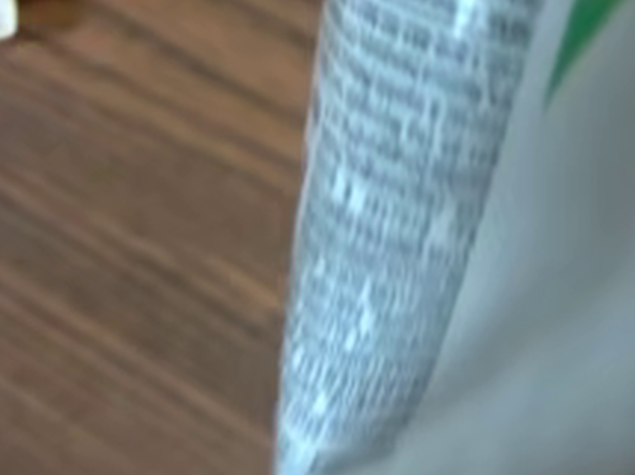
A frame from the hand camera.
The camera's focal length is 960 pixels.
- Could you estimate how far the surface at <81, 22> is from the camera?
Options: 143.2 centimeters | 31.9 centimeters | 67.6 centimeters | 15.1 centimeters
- 15.1 centimeters
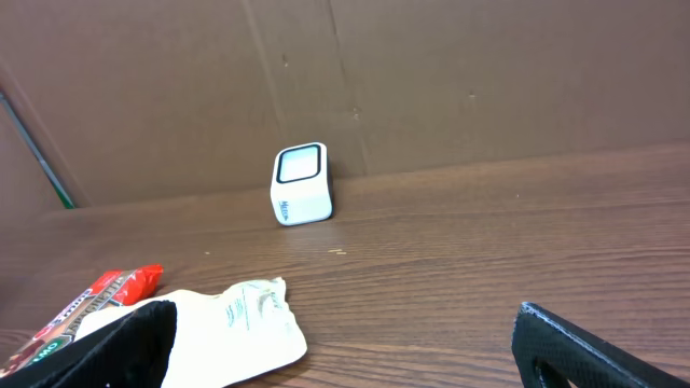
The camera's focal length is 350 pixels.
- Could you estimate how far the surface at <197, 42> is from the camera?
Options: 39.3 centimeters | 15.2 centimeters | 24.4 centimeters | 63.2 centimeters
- 63.2 centimeters
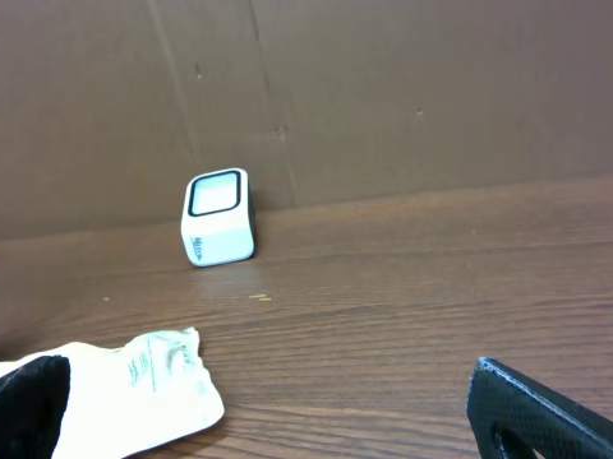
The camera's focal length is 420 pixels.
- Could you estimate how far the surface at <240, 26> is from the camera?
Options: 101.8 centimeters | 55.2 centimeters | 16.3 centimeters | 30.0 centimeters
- 55.2 centimeters
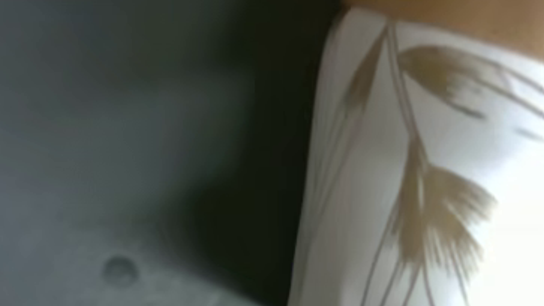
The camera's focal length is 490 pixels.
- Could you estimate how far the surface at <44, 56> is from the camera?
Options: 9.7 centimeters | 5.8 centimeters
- 9.7 centimeters
